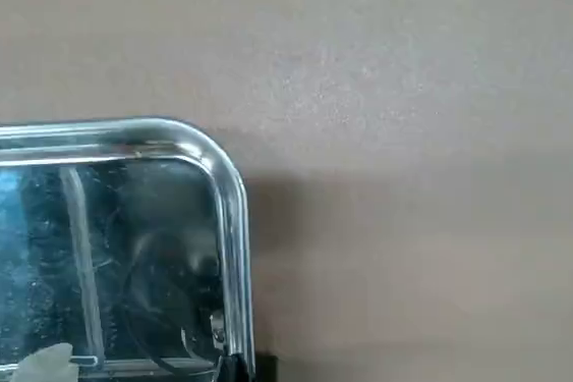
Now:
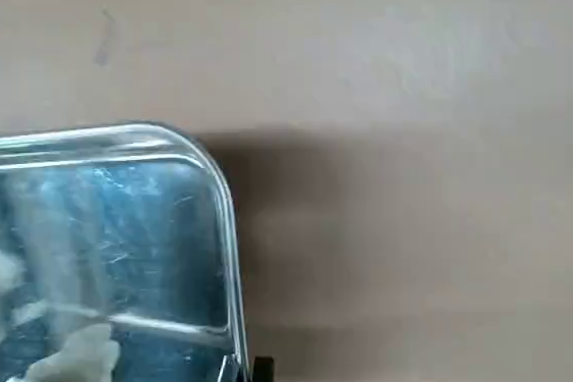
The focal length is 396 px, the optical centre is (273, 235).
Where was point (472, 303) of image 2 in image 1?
[378, 266]
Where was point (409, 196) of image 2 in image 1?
[300, 138]
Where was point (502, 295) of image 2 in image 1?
[409, 256]
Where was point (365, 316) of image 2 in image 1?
[258, 287]
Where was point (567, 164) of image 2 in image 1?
[465, 101]
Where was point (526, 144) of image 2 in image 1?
[422, 78]
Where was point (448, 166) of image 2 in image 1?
[341, 103]
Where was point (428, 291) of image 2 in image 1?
[329, 254]
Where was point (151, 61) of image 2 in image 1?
out of view
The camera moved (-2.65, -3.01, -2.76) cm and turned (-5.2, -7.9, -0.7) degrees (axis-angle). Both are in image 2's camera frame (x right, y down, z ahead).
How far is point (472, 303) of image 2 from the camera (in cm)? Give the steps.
In image 1: (378, 266)
Lens distortion: small
Without the rotation = (378, 266) rotated by (5.2, 7.9, 0.7) degrees = (438, 232)
Disparity in y = 232 - 303 = -71 px
Pixels from centre = 232 - 235 = -3 px
Depth = (focal length · move down - pixels from centre · move ahead) / disparity = (396 · (-3.01) - (-3) · (-2.76)) / (-71) = (-1191.96 - 8.28) / (-71) = -1200.24 / (-71) = 16.9 cm
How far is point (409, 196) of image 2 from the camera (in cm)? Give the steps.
In image 1: (300, 138)
Lens distortion: small
Without the rotation = (300, 138) rotated by (5.2, 7.9, 0.7) degrees = (359, 97)
Disparity in y = 97 - 196 = -99 px
Pixels from centre = 97 - 235 = -138 px
Depth = (focal length · move down - pixels from centre · move ahead) / disparity = (396 · (-3.01) - (-138) · (-2.76)) / (-99) = (-1191.96 - 380.88) / (-99) = -1572.84 / (-99) = 15.9 cm
